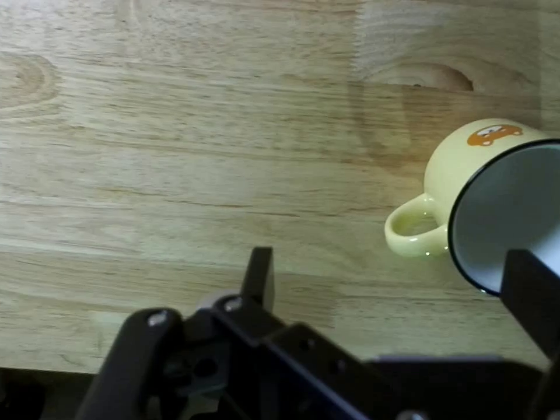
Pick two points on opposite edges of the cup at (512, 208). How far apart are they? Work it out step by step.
Physical size ≈ 9.0 cm
Edge pixels: (478, 287), (545, 134)
Size in the image = √((545 − 478)² + (287 − 134)²) = 167 px
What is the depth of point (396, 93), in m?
0.288
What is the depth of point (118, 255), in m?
0.342
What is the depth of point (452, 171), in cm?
25.3
